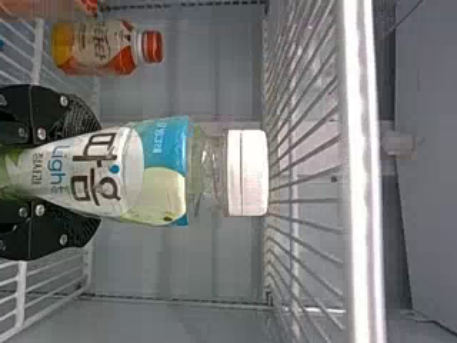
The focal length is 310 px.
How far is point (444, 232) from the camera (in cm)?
35.9
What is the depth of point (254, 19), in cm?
51.0
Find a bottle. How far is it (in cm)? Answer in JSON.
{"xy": [99, 47], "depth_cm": 36.0}
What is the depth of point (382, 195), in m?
0.471
